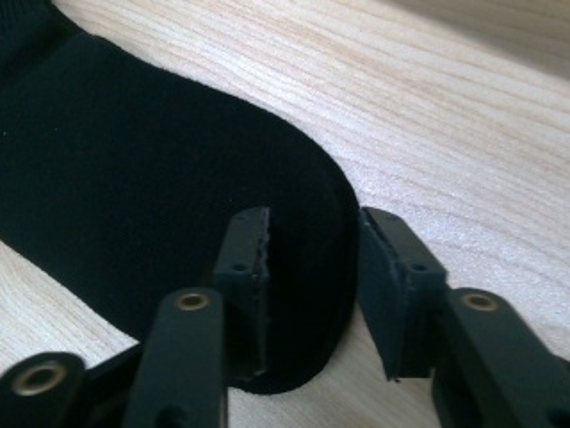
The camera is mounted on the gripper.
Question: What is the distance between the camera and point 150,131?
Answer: Point 150,131 sits 4.9 inches from the camera.

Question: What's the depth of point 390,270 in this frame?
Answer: The estimated depth of point 390,270 from the camera is 2.9 inches.

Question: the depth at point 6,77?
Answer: The camera is separated from point 6,77 by 6.1 inches.

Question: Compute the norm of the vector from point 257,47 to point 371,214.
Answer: The real-world distance between point 257,47 and point 371,214 is approximately 3.1 inches.

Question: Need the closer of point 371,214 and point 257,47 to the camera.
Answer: Between point 371,214 and point 257,47, the one more in the foreground is point 371,214.

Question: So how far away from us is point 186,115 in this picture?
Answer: The distance between the lens and point 186,115 is 4.8 inches.

